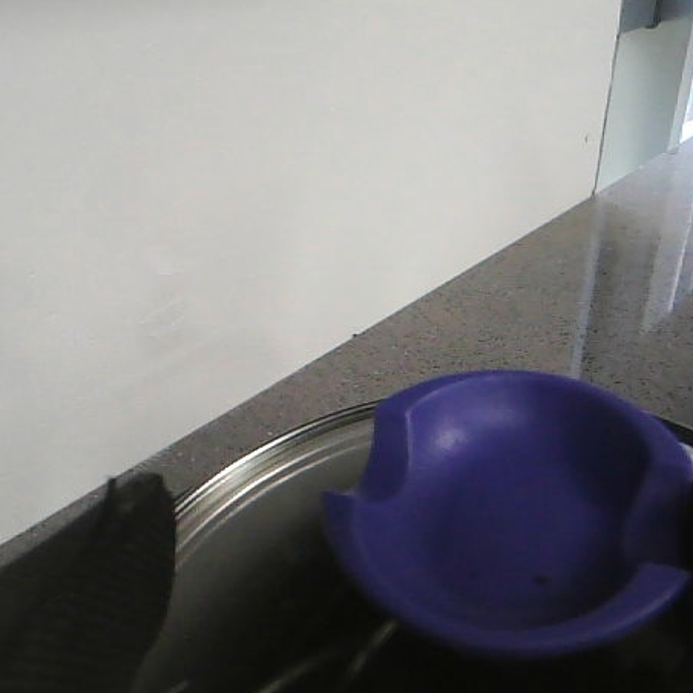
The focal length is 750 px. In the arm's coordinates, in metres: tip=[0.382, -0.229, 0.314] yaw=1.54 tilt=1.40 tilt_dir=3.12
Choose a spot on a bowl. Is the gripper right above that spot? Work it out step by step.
Bowl: pixel (509, 523)
Going straight down, the gripper lands at: (427, 551)
Gap right in the image ≈ 0.014 m
Gap up in the image ≈ 0.006 m
Image right, in the arm's axes = (cos(yaw), sin(yaw)) = (cos(1.54), sin(1.54)) = (0.031, 1.000)
Image up, in the arm's axes = (-sin(yaw), cos(yaw)) = (-1.000, 0.031)
Move = gap right × image right + gap up × image up = 0.014 × (0.031, 1.000) + 0.006 × (-1.000, 0.031) = (-0.006, 0.014) m
Target = tip + move = (0.382, -0.229) + (-0.006, 0.014) = (0.376, -0.215) m
Length of the move = √((-0.006)² + 0.014²) = 0.015 m
Lined up (within 0.02 m)? 0.015 < 0.02, so yes
